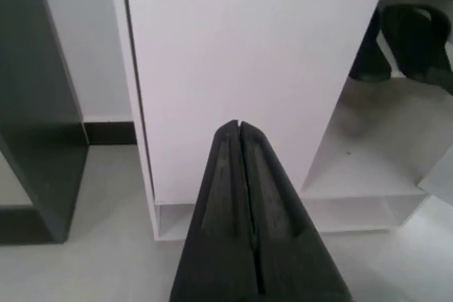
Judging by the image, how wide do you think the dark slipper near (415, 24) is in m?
0.072
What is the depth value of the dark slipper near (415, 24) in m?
0.460
